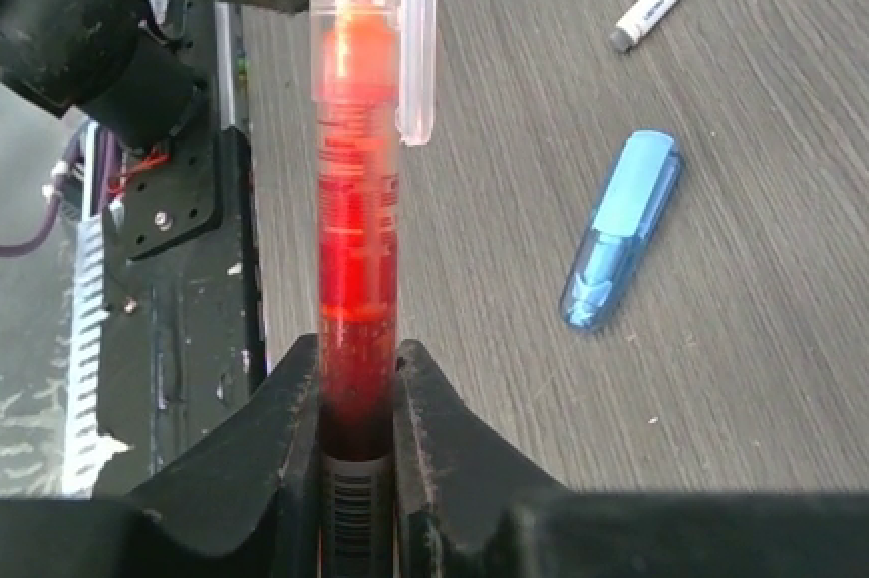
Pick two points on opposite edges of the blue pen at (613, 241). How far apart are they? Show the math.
True size: about 8.8 cm
Edges: (574, 325), (663, 134)
Apparent size = sqrt((663 - 574)^2 + (325 - 134)^2) = 211 px
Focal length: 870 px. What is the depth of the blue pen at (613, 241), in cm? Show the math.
Distance = focal length * true size / apparent size = 870 * 8.8 / 211 = 36.3 cm
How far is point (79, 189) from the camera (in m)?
0.582
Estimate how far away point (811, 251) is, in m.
0.320
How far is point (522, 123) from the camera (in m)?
0.417
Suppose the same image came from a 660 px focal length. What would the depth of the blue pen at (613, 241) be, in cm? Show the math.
Distance = focal length * true size / apparent size = 660 * 8.8 / 211 = 27.5 cm
